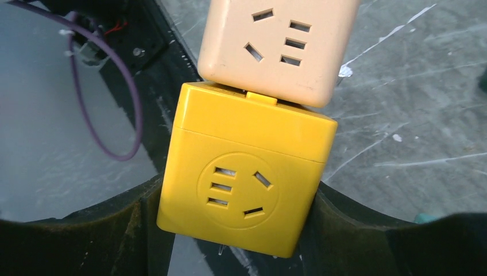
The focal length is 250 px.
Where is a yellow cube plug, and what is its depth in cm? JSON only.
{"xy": [247, 184], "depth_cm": 9.5}
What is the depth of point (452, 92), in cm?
21.3
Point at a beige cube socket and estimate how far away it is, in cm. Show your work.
Position in the image: (278, 46)
Edges: (206, 25), (343, 55)
Size in the image = √((343 − 206)² + (55 − 25)²) = 140 px
Real size ≈ 5.3 cm
Distance = focal length × real size / size in the image = 250 × 5.3 / 140 = 9.5 cm
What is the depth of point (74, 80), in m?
0.377
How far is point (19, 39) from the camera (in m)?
0.420
